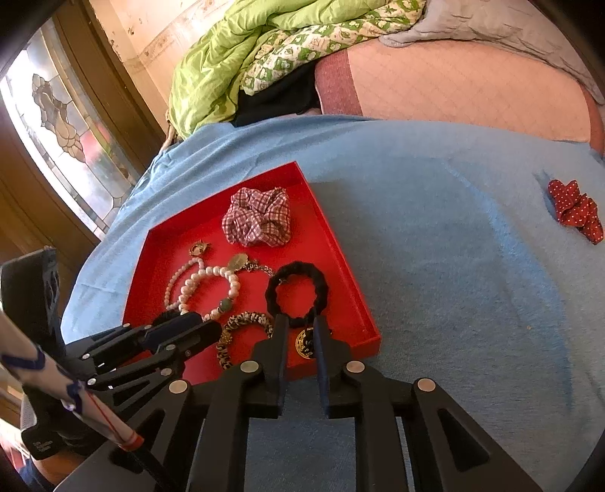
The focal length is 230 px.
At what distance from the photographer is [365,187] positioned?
0.850 feet

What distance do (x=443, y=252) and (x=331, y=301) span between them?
0.109 meters

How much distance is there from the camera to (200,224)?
312mm

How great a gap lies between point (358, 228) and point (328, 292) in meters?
0.076

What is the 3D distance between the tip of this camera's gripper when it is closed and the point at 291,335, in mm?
50

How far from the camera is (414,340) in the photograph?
144mm

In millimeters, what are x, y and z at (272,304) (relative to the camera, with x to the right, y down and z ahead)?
(-22, 35, 189)

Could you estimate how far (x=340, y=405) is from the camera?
6.4 cm

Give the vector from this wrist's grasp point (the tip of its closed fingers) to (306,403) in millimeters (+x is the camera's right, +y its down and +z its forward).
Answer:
(4, 62, 11)

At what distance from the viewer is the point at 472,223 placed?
0.592 ft

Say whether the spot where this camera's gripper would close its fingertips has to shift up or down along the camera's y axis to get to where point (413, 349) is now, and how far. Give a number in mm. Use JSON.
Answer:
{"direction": "down", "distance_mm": 25}

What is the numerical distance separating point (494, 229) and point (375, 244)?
0.423 feet

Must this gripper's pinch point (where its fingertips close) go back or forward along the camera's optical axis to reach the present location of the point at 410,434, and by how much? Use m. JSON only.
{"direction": "back", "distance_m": 0.074}

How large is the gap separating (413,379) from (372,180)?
0.225 metres

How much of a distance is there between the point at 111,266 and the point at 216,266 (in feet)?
0.975

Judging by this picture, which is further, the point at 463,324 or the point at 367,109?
the point at 367,109

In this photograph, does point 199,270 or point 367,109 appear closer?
point 199,270

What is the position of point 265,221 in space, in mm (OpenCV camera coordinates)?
(-33, -40, 228)

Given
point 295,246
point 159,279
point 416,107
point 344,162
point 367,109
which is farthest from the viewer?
point 367,109

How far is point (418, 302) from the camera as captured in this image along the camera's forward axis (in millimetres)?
160

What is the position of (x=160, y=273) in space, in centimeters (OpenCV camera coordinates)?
(-18.6, 1.7, 27.5)

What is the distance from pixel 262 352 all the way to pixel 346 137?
0.385m

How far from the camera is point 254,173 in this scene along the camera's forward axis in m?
0.366

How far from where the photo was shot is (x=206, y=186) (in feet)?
1.247

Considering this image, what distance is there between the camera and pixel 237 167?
1.264 ft

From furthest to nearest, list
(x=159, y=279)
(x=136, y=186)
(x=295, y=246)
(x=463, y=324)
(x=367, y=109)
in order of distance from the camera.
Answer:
(x=136, y=186) → (x=367, y=109) → (x=159, y=279) → (x=295, y=246) → (x=463, y=324)

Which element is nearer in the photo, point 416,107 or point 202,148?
point 416,107
